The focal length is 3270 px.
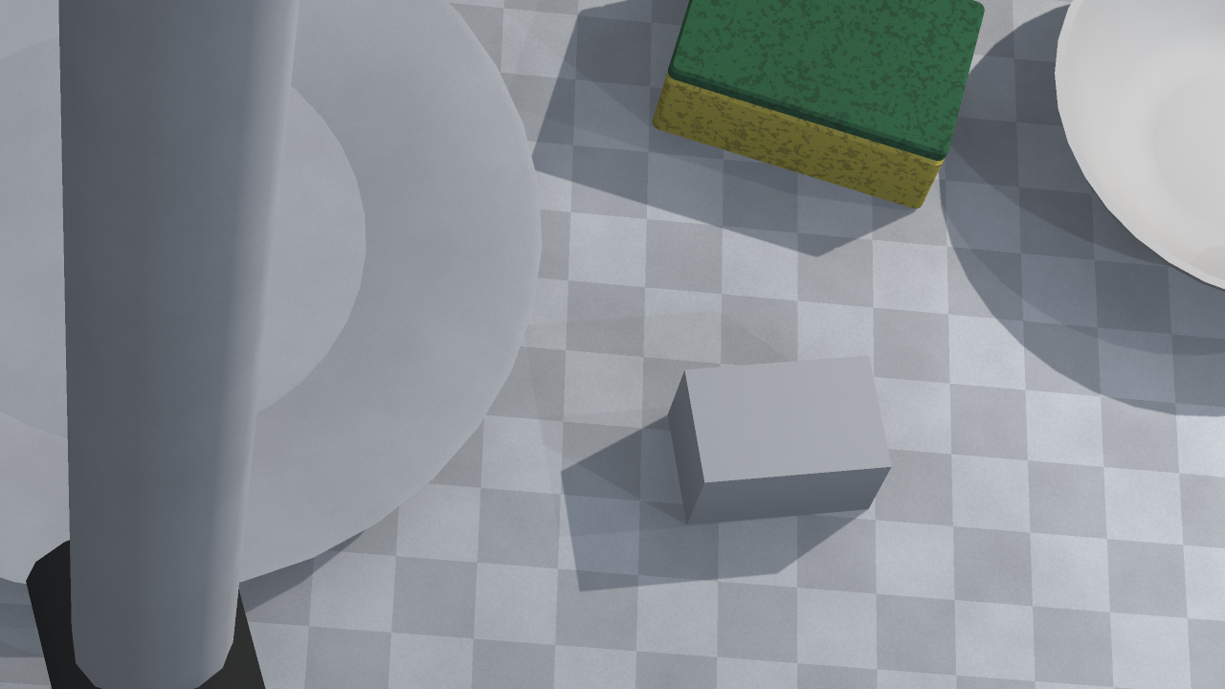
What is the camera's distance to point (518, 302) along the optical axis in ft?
3.317

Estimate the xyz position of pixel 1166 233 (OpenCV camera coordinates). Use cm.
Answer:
(18.1, -3.6, 106.6)

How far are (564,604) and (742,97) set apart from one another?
0.172m

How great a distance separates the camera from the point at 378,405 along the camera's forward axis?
996mm

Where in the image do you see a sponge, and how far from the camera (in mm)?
(826,86), 1036 mm

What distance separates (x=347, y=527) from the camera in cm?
97.0

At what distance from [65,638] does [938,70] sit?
0.370m

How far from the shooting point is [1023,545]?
101.9 cm

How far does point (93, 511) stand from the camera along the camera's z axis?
2.321 ft

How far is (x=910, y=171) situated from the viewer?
1.045 m

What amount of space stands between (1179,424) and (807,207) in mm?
138

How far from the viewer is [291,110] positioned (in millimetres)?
1045

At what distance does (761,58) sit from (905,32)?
4.9 centimetres

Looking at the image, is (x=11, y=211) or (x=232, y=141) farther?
(x=11, y=211)

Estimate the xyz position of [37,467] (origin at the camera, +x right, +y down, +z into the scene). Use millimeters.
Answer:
(-171, 37, 975)

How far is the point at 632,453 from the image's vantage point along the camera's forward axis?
1014mm

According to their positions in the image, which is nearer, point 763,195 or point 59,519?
point 59,519

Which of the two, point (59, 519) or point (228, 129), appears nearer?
point (228, 129)
